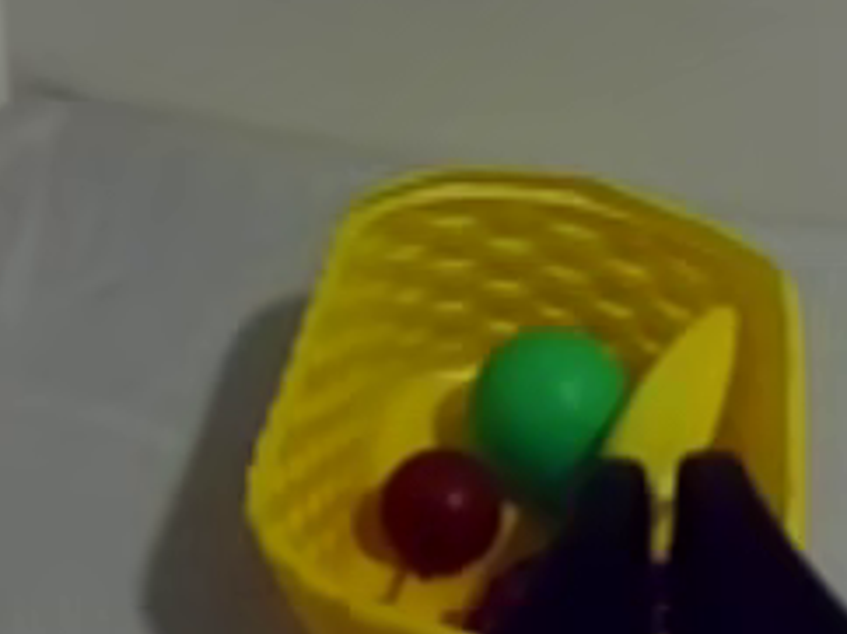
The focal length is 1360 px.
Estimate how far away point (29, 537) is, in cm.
52.4
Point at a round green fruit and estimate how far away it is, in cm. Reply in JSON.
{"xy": [551, 404], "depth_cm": 55.8}
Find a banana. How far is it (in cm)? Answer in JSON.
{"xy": [680, 404], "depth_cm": 54.5}
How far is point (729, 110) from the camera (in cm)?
72.5
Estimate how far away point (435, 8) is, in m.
0.701
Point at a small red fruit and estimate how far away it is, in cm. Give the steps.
Location: (439, 509)
Opposite edges: (376, 513), (502, 513)
Apparent span = 502 - 376 = 126 px
Real span ~ 5.1 cm
Distance from the camera = focal length * real span / apparent span = 1360 * 5.1 / 126 = 55.0 cm
